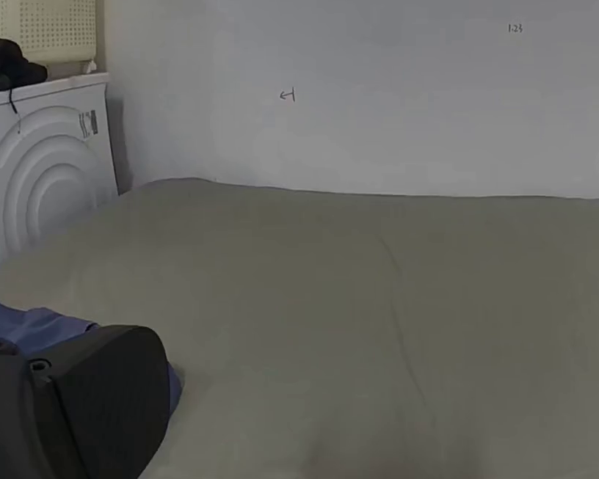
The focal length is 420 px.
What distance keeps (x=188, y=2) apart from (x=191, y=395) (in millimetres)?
1118

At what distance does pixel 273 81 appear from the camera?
115.0 cm

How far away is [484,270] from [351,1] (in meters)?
0.785

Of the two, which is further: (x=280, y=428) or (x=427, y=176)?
(x=427, y=176)

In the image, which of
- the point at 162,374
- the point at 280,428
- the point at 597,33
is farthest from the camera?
the point at 597,33

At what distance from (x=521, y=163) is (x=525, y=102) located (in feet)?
0.573

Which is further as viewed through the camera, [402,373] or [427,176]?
[427,176]

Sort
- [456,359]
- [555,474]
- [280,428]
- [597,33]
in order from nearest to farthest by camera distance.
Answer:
[555,474]
[280,428]
[456,359]
[597,33]

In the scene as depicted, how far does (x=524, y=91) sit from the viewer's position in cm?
94.0

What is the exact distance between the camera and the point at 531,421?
1.286ft

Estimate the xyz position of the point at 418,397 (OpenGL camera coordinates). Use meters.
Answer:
(0.127, -0.190, -0.458)

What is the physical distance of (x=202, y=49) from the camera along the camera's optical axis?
3.864ft

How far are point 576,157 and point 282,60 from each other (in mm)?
893

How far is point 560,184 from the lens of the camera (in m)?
1.012

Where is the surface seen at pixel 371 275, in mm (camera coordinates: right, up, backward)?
(123, -64, -721)

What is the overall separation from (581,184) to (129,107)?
147.8 cm

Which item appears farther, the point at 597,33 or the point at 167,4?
the point at 167,4

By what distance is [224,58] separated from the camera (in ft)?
3.832

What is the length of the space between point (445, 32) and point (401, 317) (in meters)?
0.772

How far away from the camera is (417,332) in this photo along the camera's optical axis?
22.28 inches

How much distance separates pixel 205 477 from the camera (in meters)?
0.390

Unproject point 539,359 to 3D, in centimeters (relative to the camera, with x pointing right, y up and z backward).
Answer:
(29.5, -17.1, -47.1)

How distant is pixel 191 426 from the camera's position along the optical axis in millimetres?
452
